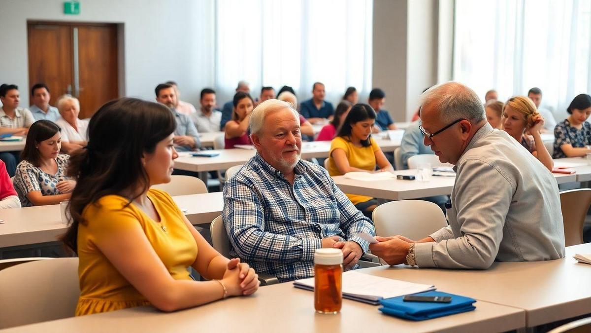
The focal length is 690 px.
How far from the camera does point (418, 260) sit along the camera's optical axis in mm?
2287

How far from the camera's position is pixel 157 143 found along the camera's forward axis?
77.9 inches

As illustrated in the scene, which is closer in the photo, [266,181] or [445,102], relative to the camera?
[445,102]

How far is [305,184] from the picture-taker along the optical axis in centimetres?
297

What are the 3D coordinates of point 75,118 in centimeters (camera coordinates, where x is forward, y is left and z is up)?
(700, 223, 49)

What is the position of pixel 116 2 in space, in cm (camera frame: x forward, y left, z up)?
(1223, 318, 290)

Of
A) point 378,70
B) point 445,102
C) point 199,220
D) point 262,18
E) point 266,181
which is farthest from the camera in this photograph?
point 262,18

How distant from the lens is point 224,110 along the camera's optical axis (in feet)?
29.1

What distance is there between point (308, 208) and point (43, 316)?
3.90 feet

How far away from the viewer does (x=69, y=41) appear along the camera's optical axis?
12078 mm

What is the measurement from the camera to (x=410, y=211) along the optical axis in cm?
313

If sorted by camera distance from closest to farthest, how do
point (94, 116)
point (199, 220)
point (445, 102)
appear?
point (94, 116) < point (445, 102) < point (199, 220)

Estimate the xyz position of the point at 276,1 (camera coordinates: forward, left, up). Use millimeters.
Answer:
(13000, 358, 3114)

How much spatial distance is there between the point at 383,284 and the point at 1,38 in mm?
10693

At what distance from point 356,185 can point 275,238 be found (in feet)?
5.35

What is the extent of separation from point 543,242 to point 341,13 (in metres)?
10.1

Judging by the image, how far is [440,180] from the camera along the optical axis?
4.51 metres

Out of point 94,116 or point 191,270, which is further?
point 191,270

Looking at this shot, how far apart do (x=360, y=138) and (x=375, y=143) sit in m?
0.26

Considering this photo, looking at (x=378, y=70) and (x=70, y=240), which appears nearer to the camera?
(x=70, y=240)

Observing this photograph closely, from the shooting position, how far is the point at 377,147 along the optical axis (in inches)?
209

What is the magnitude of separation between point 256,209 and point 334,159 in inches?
90.8

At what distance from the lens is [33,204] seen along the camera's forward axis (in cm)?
405
